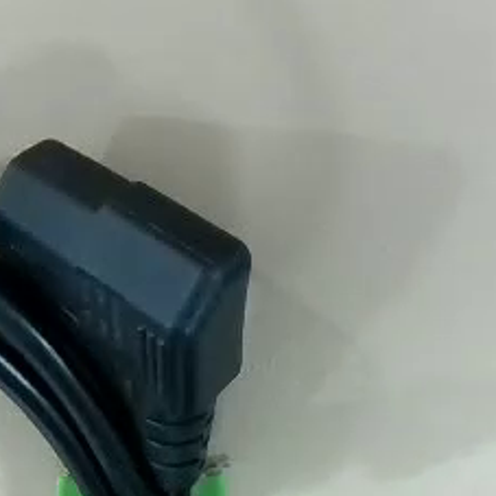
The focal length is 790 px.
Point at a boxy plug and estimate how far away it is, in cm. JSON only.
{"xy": [125, 256], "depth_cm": 10.6}
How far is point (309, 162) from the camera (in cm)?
12.8
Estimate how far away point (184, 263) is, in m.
0.103
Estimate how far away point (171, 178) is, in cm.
12.9
